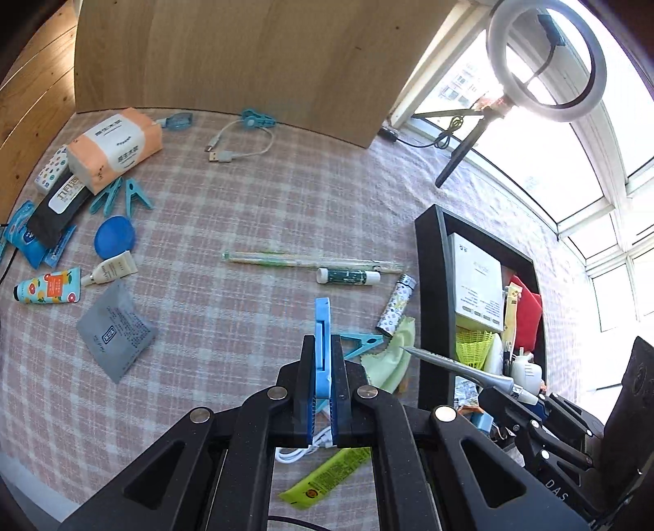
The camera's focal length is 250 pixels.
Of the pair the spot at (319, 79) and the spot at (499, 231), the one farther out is the spot at (499, 231).
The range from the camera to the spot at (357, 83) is 28 centimeters.
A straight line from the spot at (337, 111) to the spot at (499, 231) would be 42 centimeters long.
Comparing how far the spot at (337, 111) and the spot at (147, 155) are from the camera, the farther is the spot at (337, 111).
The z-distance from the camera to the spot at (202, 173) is 26 centimeters.
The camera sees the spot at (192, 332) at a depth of 20 centimeters.
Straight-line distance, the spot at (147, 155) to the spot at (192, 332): 23 centimeters.
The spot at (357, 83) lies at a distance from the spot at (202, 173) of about 25 centimeters.
